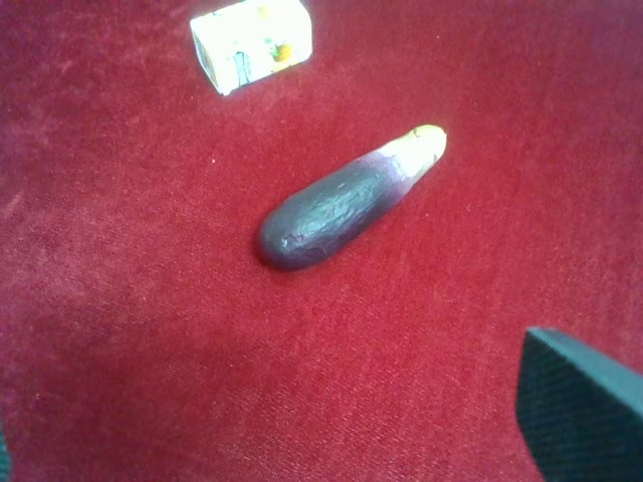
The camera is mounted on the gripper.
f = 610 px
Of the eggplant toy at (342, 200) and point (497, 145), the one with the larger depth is point (497, 145).
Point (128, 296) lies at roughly 38.1cm from the camera.
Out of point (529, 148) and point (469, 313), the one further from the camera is point (529, 148).
